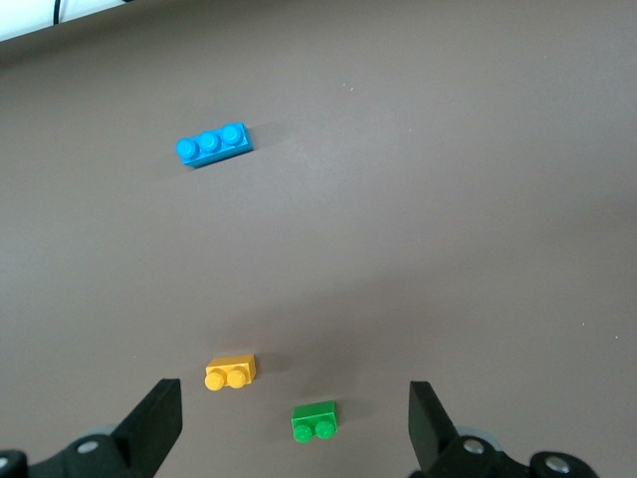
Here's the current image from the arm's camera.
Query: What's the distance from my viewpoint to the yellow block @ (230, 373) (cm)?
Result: 53.0cm
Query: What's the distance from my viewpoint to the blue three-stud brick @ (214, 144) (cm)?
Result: 51.8cm
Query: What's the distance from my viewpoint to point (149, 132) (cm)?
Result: 56.1cm
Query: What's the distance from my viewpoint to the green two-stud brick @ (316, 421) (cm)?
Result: 54.6cm
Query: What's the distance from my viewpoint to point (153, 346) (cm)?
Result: 58.6cm
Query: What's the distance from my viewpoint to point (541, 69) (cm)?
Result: 54.0cm
